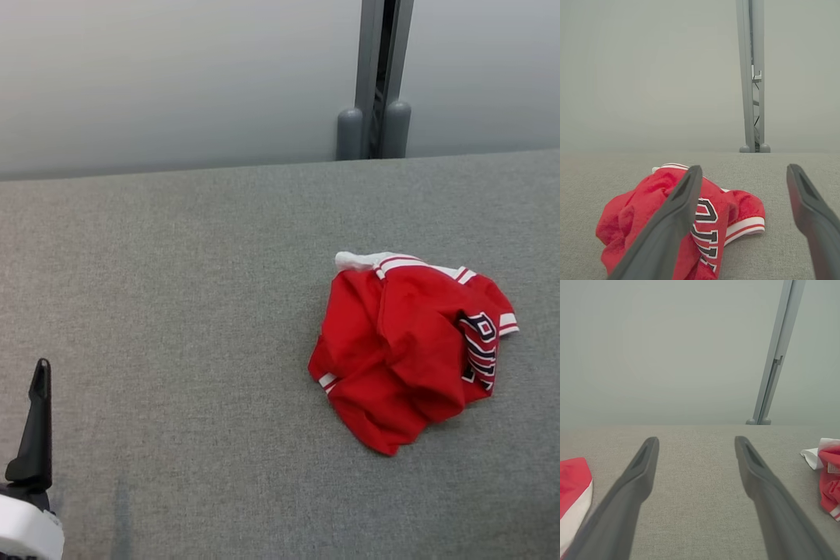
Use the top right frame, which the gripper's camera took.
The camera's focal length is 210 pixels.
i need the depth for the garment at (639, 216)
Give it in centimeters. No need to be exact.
20
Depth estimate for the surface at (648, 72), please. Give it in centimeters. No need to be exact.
75
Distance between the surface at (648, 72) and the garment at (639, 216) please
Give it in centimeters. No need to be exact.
63
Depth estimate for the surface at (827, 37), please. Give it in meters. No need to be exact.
0.56
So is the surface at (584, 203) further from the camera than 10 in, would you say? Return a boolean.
true
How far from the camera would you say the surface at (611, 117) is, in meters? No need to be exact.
0.86
